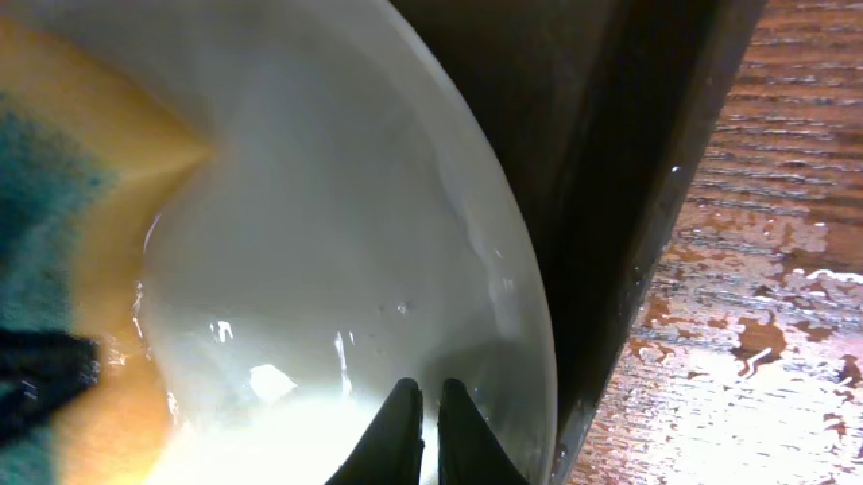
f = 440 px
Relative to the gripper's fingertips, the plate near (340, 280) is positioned 0.020 metres to the left, 0.021 metres up and 0.016 metres forward.
